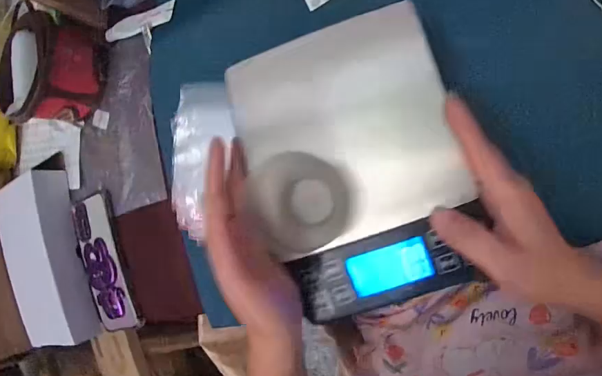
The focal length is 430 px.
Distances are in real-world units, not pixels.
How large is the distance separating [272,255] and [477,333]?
0.182 m

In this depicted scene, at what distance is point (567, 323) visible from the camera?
0.968ft

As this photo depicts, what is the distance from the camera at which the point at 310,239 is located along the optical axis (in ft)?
1.047

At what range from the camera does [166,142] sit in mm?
452

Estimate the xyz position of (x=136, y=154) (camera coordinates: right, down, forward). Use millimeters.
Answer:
(-196, -32, 469)

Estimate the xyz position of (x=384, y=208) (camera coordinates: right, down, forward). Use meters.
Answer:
(0.060, 0.015, 0.301)

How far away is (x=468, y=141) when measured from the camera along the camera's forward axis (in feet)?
0.828

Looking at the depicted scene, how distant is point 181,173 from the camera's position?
440 millimetres

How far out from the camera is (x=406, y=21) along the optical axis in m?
0.288

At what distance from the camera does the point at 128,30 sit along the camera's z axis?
0.467 m

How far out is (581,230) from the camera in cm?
30.3

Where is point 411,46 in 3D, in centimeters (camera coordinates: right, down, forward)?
(7.6, -10.2, 28.4)

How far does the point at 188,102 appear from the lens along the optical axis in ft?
1.439
